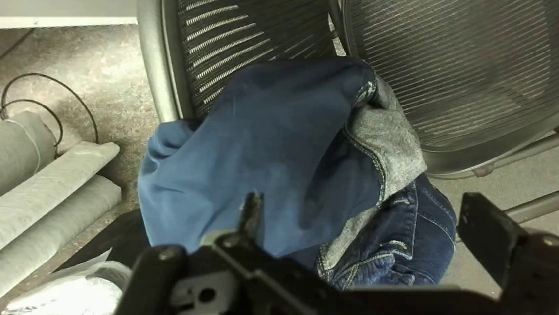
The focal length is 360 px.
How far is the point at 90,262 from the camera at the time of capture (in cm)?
104.5

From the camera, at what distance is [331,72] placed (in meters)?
0.347

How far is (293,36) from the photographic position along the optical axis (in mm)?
456

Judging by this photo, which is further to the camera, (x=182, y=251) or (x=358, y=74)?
(x=358, y=74)

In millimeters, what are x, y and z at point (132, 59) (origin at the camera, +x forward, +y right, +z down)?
(1238, -492, -329)

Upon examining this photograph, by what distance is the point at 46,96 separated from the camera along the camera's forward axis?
1.306 m

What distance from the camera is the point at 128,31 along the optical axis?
120.7 cm

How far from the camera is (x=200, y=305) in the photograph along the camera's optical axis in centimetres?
11.5

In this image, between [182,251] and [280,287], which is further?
[182,251]

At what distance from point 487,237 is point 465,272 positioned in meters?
1.611

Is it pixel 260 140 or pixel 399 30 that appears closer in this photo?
pixel 260 140

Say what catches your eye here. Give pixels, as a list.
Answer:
- mesh seat (467, 68)

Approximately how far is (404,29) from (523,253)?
766 millimetres

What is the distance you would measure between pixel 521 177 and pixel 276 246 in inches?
49.09

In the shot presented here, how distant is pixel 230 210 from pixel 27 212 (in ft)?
2.735

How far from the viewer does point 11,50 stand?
1.261 metres

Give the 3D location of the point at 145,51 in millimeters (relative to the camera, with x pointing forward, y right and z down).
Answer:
(279, -101, -80)

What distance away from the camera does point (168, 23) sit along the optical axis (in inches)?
10.97
